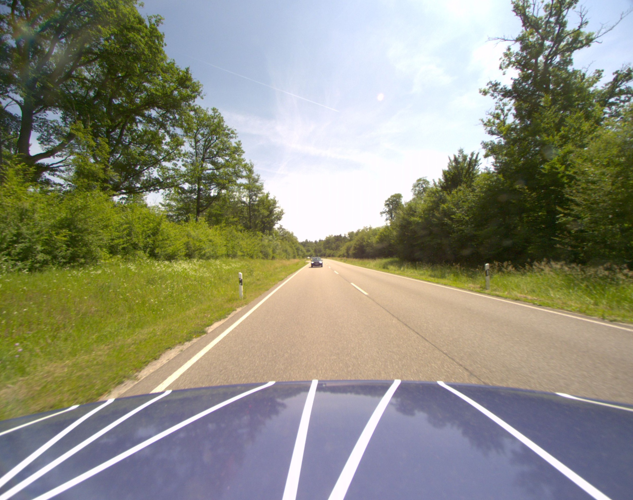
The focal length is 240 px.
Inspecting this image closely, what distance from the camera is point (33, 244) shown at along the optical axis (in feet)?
25.5

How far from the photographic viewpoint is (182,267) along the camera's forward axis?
13529 mm

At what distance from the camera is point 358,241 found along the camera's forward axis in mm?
70639

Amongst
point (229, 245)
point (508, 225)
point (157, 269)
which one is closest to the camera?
point (157, 269)

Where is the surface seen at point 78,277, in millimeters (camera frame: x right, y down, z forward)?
(-8235, 970, 8403)

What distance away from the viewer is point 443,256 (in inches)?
1099

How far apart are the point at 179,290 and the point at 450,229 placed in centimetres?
2133

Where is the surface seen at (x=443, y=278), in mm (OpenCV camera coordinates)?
(8238, 1902, 15829)

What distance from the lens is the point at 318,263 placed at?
1492 inches

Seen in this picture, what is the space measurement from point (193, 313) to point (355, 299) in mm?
5746

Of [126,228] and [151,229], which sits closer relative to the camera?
[126,228]

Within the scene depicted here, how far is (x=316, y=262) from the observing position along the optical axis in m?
36.0

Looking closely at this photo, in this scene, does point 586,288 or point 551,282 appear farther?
point 551,282

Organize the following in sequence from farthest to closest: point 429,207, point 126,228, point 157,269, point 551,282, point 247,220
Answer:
point 247,220
point 429,207
point 126,228
point 157,269
point 551,282

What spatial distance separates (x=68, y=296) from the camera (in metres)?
7.07

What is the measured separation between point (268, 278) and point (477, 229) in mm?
16181

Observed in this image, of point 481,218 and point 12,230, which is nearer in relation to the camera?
point 12,230

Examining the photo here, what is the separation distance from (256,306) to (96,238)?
7.96 meters

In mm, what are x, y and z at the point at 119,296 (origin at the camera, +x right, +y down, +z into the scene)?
(-6616, 1559, 8120)

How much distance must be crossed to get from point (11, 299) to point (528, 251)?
2286 cm

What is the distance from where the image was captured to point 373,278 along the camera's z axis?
17100 millimetres

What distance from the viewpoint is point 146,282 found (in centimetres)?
1009

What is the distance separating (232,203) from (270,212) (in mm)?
9195
